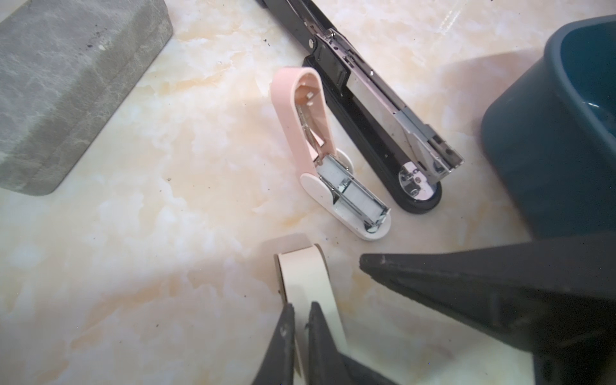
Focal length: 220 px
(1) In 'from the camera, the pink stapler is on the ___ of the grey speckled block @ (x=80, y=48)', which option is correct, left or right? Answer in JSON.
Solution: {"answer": "right"}
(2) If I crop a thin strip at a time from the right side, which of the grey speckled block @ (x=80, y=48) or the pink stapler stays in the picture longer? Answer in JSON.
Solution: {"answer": "the grey speckled block"}
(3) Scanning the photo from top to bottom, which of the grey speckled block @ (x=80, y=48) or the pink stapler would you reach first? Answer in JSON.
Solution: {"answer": "the grey speckled block"}
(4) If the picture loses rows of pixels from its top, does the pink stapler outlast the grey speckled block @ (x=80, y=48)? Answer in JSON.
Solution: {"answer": "yes"}
